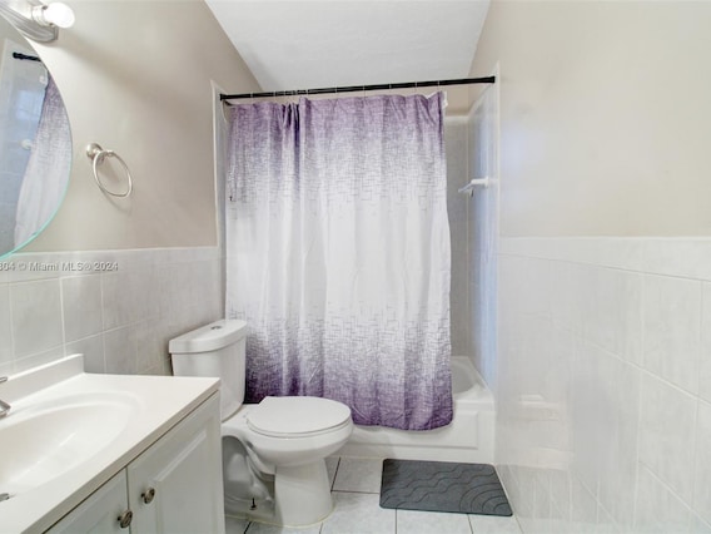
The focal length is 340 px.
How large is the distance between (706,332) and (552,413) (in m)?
0.67

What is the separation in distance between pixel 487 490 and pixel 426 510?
331 millimetres

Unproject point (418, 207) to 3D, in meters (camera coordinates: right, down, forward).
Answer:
(0.33, -0.31, 1.79)

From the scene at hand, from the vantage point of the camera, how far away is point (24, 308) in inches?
35.6

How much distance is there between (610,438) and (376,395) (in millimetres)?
1213

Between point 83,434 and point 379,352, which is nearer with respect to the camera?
point 83,434

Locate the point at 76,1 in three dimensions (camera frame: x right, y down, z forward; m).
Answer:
(-0.86, -0.82, 1.08)

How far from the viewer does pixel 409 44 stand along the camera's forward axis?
6.83 ft

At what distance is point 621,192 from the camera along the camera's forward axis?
76 centimetres

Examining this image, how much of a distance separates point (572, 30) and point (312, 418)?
1.63 m

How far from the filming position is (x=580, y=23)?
921 millimetres

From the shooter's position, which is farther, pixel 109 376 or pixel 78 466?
pixel 109 376

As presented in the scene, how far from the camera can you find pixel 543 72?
1174 mm

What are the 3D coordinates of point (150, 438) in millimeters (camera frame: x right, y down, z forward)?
(-420, 351, 711)

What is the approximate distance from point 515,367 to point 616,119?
1.05 metres

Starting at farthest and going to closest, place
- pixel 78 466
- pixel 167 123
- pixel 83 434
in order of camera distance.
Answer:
pixel 167 123 → pixel 83 434 → pixel 78 466

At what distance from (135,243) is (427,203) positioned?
133cm

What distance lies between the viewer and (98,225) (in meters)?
1.15

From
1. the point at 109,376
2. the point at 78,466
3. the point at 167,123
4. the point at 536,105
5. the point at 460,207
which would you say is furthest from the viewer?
the point at 460,207

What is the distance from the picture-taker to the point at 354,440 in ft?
6.27

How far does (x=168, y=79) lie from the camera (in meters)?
1.52

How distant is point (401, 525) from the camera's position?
1.46 m

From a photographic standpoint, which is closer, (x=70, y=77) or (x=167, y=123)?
(x=70, y=77)
